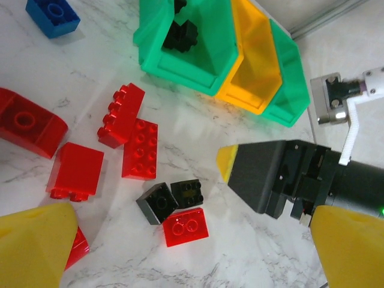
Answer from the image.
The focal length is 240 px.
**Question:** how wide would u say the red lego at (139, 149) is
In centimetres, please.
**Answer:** 3 centimetres

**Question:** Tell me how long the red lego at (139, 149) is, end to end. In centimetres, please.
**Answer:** 6 centimetres

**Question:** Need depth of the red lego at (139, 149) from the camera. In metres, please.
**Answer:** 0.24 metres

